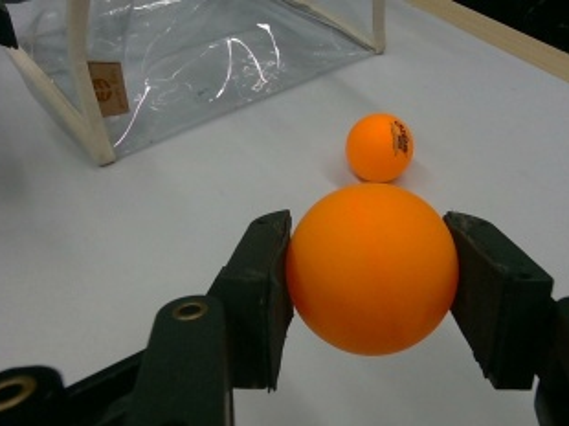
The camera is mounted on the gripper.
Longest side of the label tag at 107,78 — how long?
Options: 1.8 inches | 1.2 inches
-> 1.2 inches
The label tag at 107,78 is how far from the camera?
Options: 13.3 inches | 9.1 inches | 6.2 inches
-> 9.1 inches
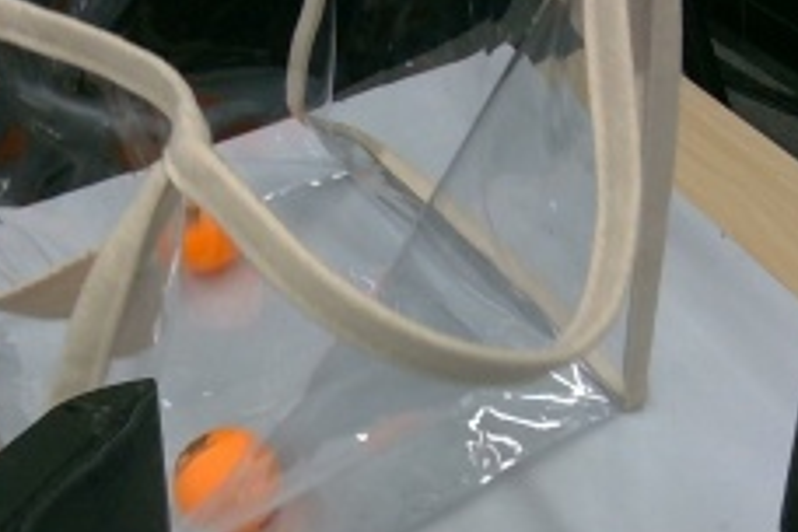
The bag at 400,232 is how far from the camera?
Options: 7.2 inches | 15.5 inches | 3.4 inches | 33.3 inches
-> 15.5 inches
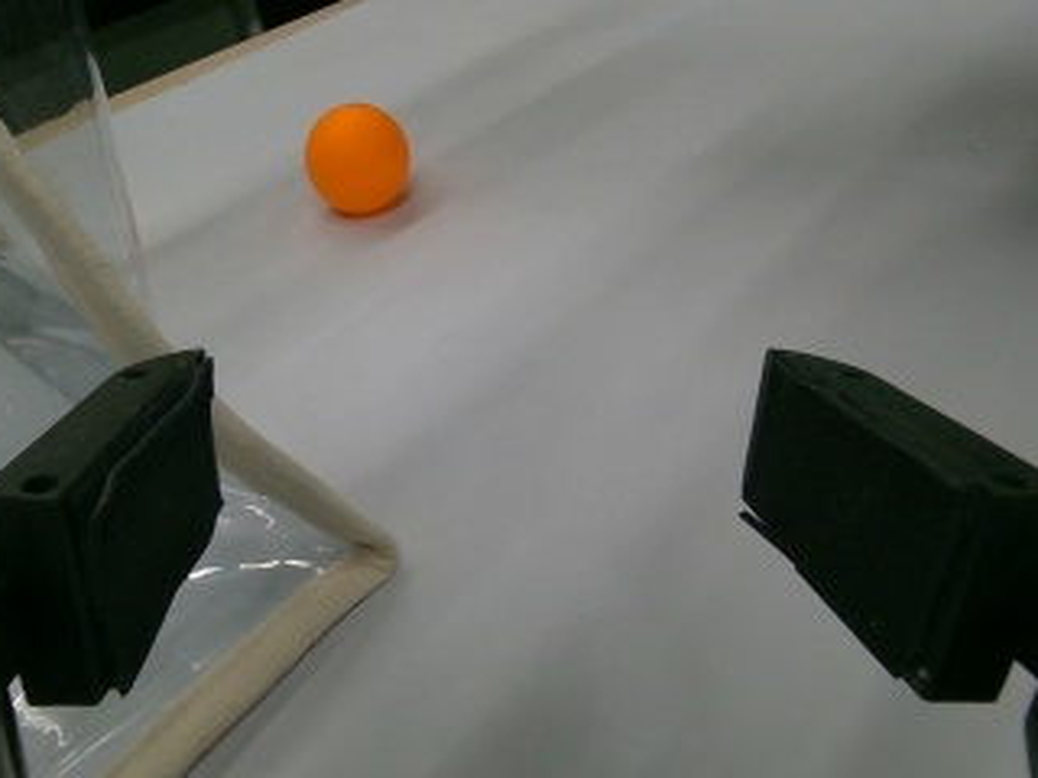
The orange ping-pong ball at 355,144 is how far from the camera?
Options: 10.1 inches | 45.6 inches | 21.4 inches
-> 10.1 inches
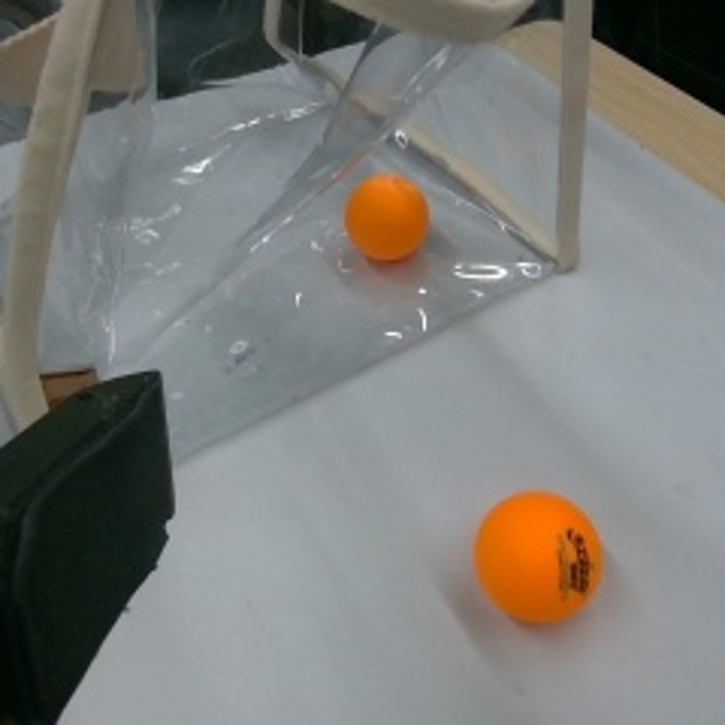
The bag at 140,140 is how far from the camera?
Options: 1.6 inches | 7.4 inches | 15.6 inches | 3.5 inches
-> 15.6 inches
